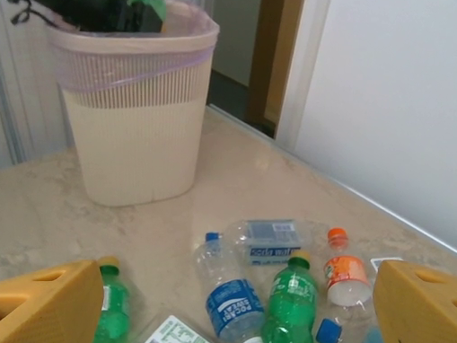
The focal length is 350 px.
the bin near (135, 88) measured width: 21 centimeters
straight-line distance the blue-capped bottle near (234, 309) to the bin near (135, 88): 31 centimeters
proximity winner the blue-capped bottle near (234, 309) vs the bin near (135, 88): the blue-capped bottle
